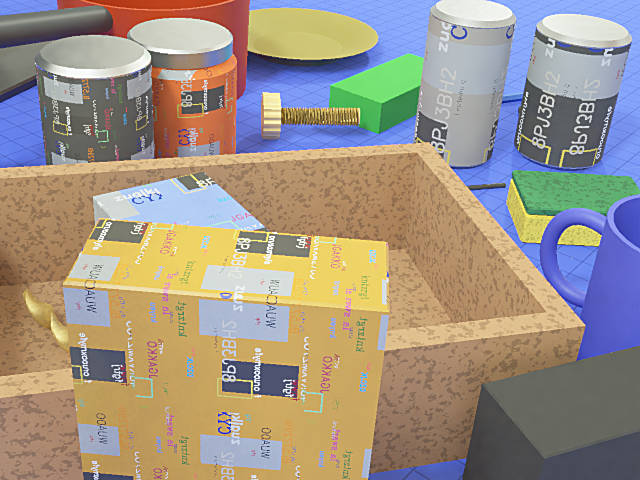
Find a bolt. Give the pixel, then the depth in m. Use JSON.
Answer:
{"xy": [300, 116], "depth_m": 0.727}

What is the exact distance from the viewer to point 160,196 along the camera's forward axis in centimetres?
48.1

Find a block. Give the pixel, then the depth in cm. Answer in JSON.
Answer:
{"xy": [382, 93], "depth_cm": 76.2}

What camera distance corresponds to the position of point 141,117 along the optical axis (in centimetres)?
58.1

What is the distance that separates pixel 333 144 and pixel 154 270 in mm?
494

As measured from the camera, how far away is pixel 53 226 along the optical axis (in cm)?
51.7

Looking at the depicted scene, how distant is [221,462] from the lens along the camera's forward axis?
0.910 feet

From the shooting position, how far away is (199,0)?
2.826 ft

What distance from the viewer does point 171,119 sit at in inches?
24.76

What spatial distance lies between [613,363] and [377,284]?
191 millimetres

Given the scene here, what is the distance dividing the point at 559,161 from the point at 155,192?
1.201 feet

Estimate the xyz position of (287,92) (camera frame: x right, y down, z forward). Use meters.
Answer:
(-0.031, -0.139, 0.827)

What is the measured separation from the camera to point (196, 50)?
611 millimetres

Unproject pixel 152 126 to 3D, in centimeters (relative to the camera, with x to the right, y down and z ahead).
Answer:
(-11.5, -7.8, 60.2)

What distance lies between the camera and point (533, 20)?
3.532 ft

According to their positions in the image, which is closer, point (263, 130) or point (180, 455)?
point (180, 455)

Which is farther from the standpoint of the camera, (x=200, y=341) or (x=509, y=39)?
(x=509, y=39)

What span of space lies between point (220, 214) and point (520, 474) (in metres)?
0.20

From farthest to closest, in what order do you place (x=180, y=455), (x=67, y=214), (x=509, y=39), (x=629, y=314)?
(x=509, y=39), (x=67, y=214), (x=629, y=314), (x=180, y=455)
